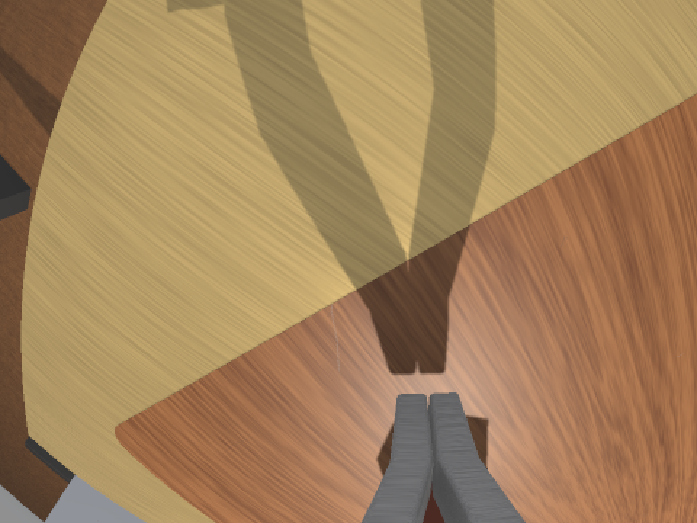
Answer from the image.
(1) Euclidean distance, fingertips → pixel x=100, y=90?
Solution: 15.4 cm.
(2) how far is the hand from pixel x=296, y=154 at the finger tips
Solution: 8.9 cm.
